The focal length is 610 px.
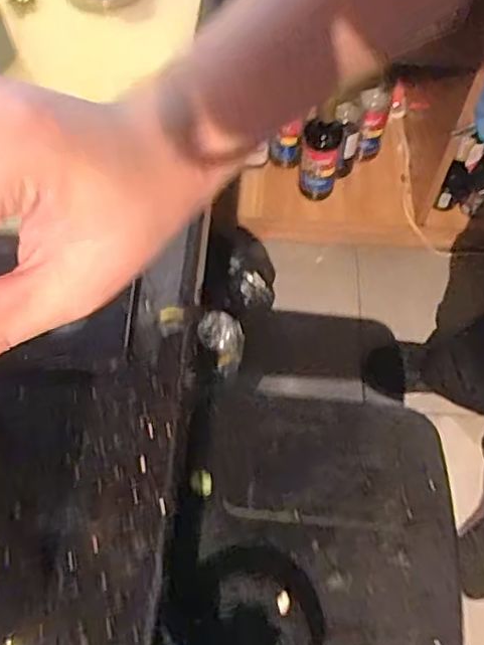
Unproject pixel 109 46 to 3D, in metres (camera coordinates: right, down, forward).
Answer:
(-0.139, -0.291, 0.607)

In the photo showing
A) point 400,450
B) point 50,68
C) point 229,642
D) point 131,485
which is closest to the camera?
point 131,485

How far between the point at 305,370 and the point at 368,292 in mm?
298

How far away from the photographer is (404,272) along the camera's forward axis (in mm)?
1402

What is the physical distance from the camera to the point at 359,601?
684mm

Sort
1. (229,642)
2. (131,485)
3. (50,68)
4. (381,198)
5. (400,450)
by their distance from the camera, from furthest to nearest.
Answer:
(381,198) → (400,450) → (229,642) → (50,68) → (131,485)

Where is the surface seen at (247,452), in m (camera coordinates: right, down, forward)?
(0.006, 0.144, 0.741)

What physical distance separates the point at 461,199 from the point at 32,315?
1195mm

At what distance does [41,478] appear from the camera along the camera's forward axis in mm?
368

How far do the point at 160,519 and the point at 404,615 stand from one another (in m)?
0.421

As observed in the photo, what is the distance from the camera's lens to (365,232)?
137.9cm

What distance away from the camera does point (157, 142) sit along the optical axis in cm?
20.6

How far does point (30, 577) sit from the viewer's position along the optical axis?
13.59 inches

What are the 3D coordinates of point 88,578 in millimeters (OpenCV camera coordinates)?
(-82, 133, 350)

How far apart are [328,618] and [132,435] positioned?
15.91 inches

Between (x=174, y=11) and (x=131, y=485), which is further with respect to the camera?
(x=174, y=11)

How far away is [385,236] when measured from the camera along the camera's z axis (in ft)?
4.532

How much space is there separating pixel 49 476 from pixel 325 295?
110.2cm

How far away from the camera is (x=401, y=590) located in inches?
27.17

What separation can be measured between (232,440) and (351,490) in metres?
0.146

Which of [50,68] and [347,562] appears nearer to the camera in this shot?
[50,68]

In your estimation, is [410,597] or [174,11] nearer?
[174,11]

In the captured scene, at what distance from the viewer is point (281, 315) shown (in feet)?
4.230
